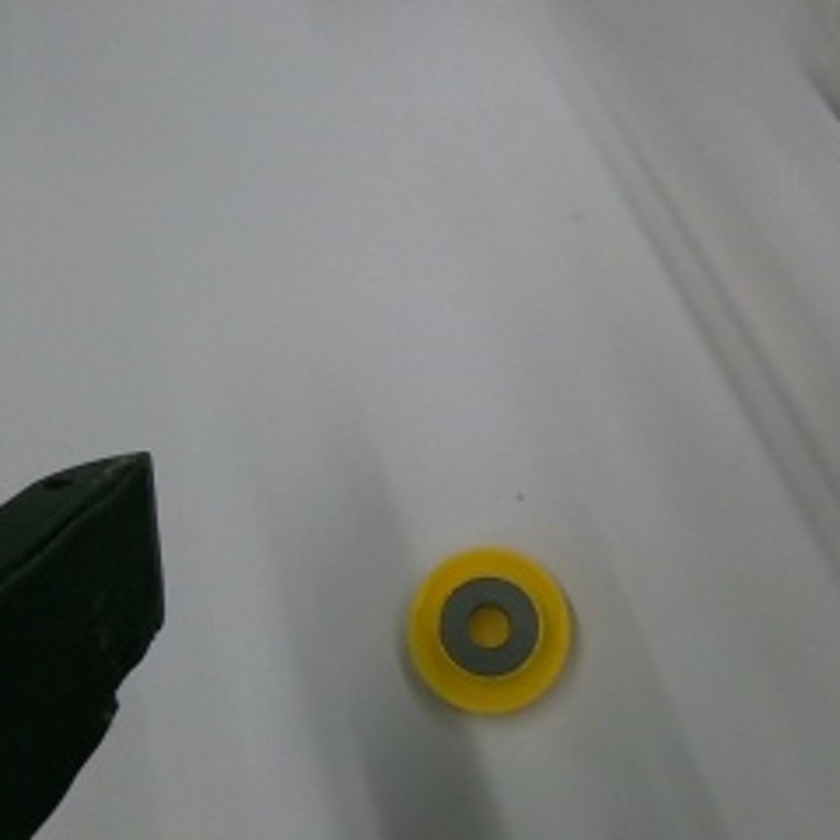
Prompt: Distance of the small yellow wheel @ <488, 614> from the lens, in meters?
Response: 0.144

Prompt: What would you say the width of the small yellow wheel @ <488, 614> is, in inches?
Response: 1.2

